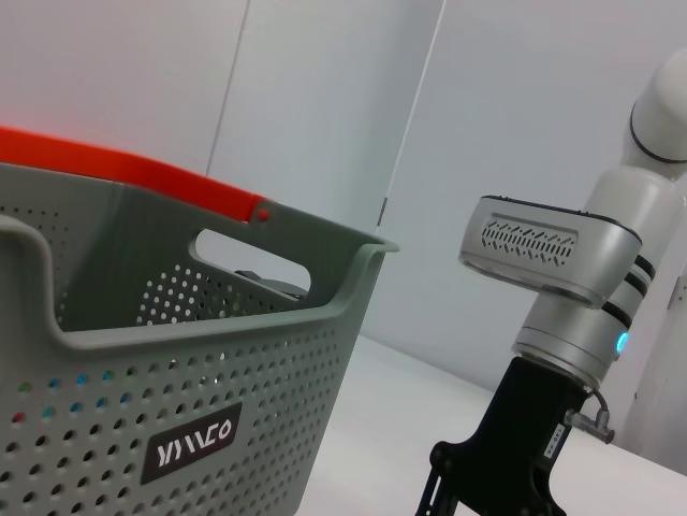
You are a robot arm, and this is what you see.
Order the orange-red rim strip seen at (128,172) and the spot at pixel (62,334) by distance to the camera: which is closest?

It's the spot at pixel (62,334).

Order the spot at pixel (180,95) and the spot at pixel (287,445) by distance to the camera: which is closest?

It's the spot at pixel (287,445).

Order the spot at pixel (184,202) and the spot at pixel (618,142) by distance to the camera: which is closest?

It's the spot at pixel (184,202).

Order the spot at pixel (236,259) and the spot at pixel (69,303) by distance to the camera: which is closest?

It's the spot at pixel (69,303).

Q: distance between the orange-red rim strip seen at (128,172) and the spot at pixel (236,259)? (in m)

Estimated: 0.218 metres.

